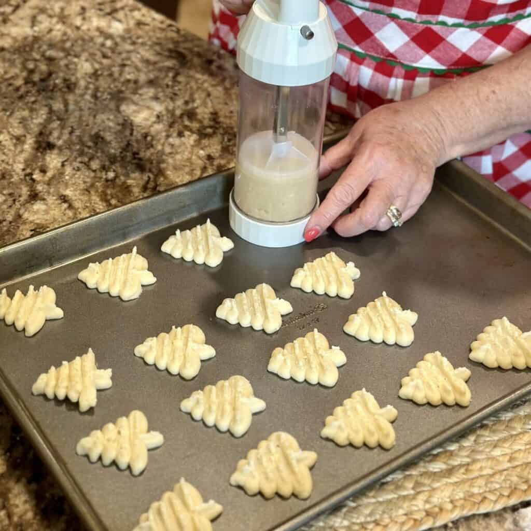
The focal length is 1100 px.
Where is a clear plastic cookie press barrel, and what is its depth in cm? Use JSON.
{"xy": [279, 149], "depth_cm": 48.1}
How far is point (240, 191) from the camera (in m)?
0.49
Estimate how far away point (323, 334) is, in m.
0.46
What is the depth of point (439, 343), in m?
0.46
